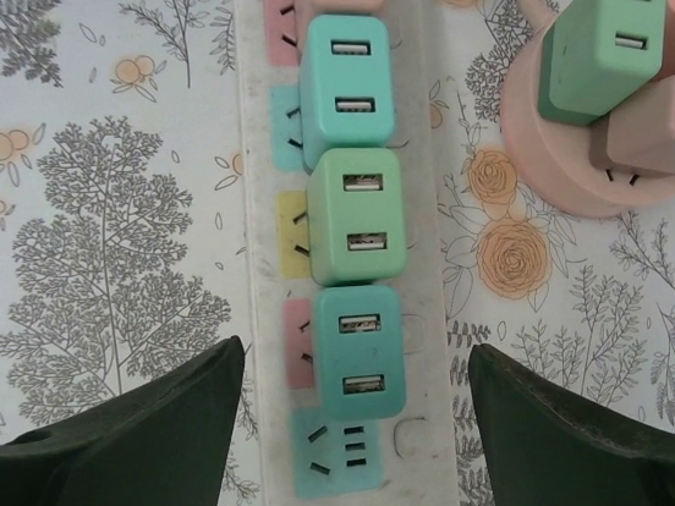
Query: In a mirror-image copy of this photo, is the teal plug seen at (x=358, y=355) to the right or left of the pink round hub?
A) left
B) right
Result: B
Query: To approach the light green plug seen at (x=356, y=214) from the side facing the pink round hub, do I come in from the left or right, in the camera view?
A) left
B) right
Result: B
Query: With depth measured from the camera, does `depth(the pink round hub) < depth(the light green plug seen at (x=356, y=214))` hold?
A) yes
B) no
Result: B
Query: Were the two exactly the same model, which would appear bigger in this gripper's view, the pink round hub or the light green plug seen at (x=356, y=214)?
A) the light green plug
B) the pink round hub
Result: A
Query: To centre the table cover seen at (x=115, y=245) in view, should the wrist camera pan right or left?
A) right
B) left
Result: B
